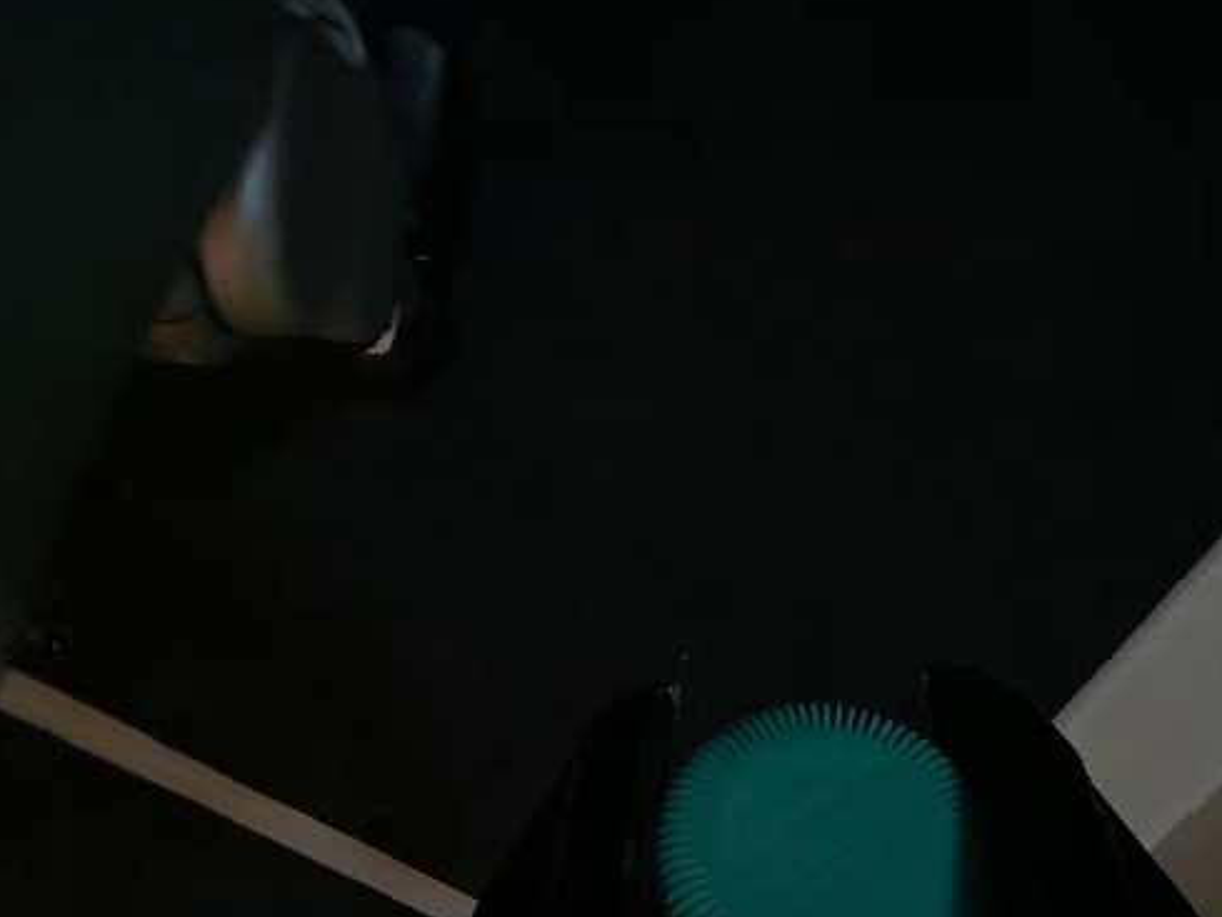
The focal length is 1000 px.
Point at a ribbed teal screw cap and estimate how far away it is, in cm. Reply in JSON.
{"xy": [813, 873], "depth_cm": 8.0}
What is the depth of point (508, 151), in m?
0.504
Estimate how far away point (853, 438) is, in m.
0.569
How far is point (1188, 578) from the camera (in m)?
0.593
